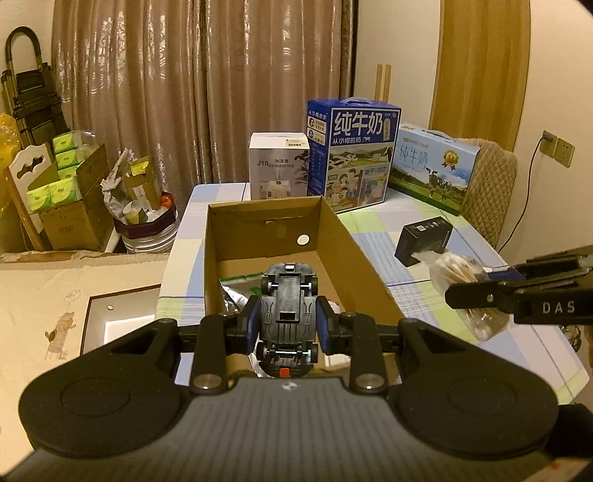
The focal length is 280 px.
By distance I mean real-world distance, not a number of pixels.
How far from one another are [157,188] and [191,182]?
55.3 cm

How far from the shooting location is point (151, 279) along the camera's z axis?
84.5 cm

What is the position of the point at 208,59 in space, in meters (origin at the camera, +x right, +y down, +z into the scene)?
(-0.440, -0.948, 1.236)

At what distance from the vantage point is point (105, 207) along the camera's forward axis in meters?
1.085

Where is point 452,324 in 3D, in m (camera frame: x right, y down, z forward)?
(0.295, 0.163, 0.421)

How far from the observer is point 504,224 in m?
0.985

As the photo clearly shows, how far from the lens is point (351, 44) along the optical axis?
1271mm

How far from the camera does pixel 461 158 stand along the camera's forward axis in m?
0.648

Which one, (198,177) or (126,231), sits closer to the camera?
(126,231)

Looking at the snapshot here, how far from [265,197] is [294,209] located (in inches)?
6.41

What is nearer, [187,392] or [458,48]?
[187,392]

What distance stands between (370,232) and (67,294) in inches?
40.95

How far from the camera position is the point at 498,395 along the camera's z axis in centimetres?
4.3

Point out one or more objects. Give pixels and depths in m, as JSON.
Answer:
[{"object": "foil pouch", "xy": [237, 286], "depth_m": 0.396}, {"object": "white box", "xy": [278, 167], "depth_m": 0.609}, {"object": "tall blue milk carton", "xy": [354, 148], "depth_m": 0.621}, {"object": "toy car", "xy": [288, 307], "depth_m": 0.142}, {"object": "flat milk carton", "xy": [434, 167], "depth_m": 0.722}]

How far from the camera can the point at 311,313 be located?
0.140 meters

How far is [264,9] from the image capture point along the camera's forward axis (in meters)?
1.156

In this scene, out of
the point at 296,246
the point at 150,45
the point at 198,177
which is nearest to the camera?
the point at 296,246

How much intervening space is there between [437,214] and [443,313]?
38.4 centimetres
